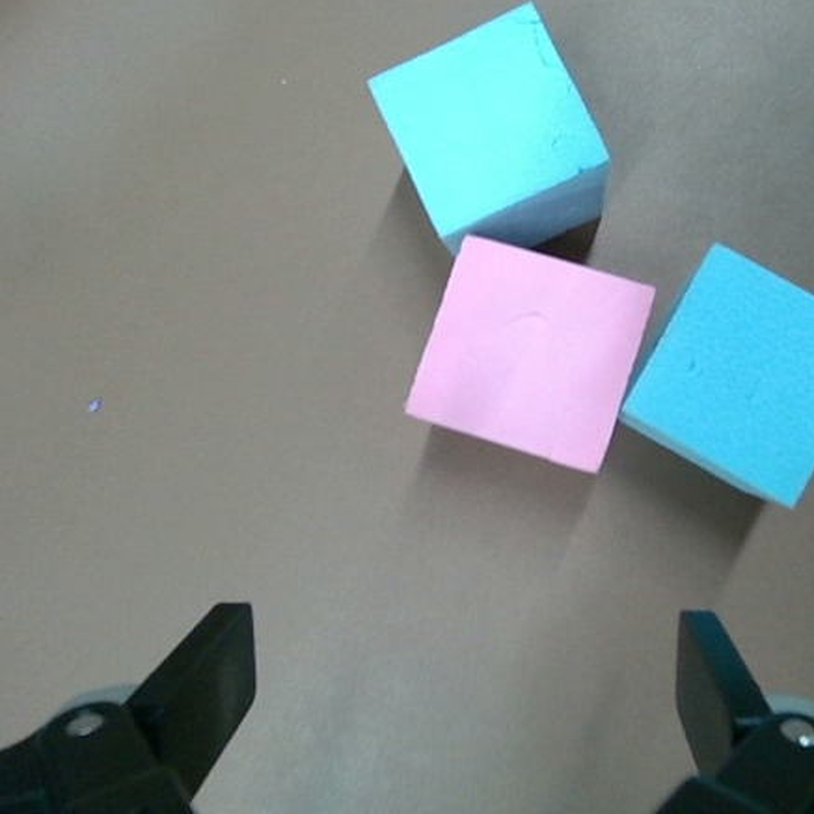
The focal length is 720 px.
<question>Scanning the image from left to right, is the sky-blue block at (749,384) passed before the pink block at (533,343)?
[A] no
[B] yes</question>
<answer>A</answer>
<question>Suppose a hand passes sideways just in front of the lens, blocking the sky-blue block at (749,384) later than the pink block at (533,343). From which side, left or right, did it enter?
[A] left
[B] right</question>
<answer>A</answer>
